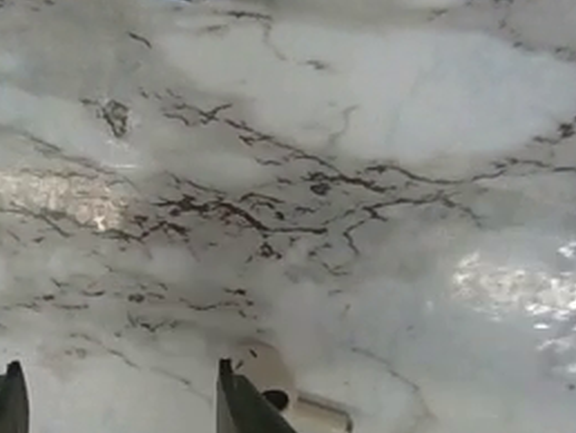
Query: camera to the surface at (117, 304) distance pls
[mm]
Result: 183 mm
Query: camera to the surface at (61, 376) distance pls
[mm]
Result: 190 mm
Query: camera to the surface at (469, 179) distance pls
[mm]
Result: 171 mm
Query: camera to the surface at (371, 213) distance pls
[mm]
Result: 174 mm
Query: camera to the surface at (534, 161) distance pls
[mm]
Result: 170 mm
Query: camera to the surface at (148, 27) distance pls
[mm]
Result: 166 mm
